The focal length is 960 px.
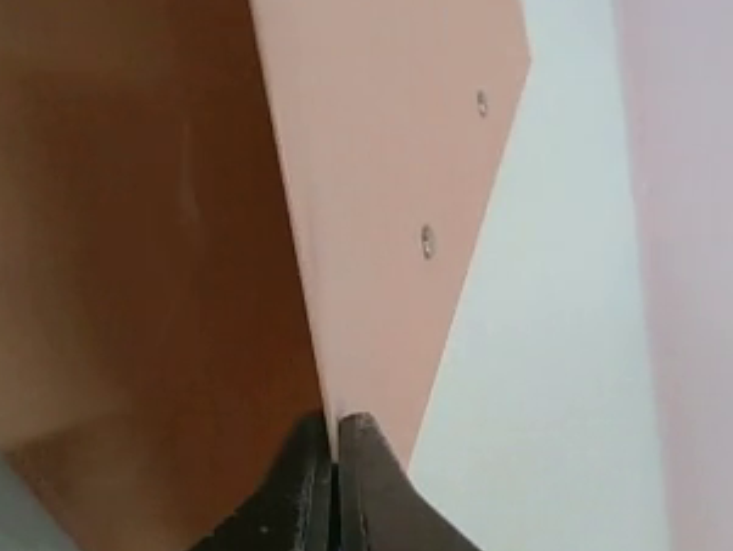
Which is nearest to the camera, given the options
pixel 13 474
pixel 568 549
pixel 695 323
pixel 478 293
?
pixel 13 474

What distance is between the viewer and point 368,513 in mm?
100

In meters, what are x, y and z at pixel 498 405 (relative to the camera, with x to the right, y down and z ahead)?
(0.051, 0.051, 0.380)

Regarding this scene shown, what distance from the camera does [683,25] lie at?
0.661m

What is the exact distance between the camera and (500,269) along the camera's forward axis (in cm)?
39.8

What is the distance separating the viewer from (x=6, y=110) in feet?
0.512

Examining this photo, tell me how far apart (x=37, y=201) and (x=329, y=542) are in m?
0.091

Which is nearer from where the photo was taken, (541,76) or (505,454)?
(505,454)

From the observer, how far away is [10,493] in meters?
0.168

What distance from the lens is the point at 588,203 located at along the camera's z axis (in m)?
0.542

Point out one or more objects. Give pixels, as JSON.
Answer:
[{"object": "folder", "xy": [390, 49]}]

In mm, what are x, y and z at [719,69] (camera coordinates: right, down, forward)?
(236, -138, 653)

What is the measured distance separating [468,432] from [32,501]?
204 millimetres

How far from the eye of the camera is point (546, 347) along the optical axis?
17.55 inches

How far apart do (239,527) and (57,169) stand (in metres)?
0.088

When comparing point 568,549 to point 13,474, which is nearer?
point 13,474

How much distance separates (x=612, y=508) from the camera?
54.4 centimetres
